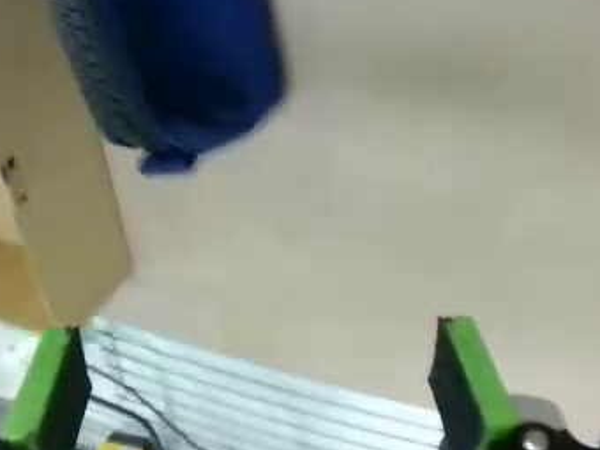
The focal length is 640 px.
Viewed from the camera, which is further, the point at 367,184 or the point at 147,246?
the point at 147,246

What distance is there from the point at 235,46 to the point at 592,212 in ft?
0.630

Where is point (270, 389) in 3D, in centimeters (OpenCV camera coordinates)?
(-3.0, 18.3, 68.9)

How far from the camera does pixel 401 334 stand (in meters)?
0.382

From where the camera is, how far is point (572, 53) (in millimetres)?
257

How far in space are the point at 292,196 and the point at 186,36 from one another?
0.121 metres

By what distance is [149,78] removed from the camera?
0.255 m

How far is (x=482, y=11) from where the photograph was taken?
26.2 centimetres

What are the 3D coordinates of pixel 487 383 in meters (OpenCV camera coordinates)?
(0.036, 0.030, 0.115)

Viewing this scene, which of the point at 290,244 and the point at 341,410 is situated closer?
the point at 290,244

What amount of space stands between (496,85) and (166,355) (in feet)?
1.814

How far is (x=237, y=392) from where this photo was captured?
2.340 ft

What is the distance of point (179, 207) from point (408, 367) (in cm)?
17.8

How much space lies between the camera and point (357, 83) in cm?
30.4

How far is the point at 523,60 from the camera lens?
0.268m

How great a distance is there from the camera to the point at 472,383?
4.56 inches

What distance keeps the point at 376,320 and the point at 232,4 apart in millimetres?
207

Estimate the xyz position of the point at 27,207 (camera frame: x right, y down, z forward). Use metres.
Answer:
(-0.152, -0.008, 0.331)

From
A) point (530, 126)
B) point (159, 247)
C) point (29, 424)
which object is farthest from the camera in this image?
point (159, 247)

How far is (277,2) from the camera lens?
0.967 feet

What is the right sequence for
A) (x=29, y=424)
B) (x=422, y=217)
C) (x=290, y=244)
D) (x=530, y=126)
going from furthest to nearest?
(x=290, y=244) → (x=422, y=217) → (x=530, y=126) → (x=29, y=424)

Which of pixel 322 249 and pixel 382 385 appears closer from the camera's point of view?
pixel 322 249

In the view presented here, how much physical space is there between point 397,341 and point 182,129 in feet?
0.649
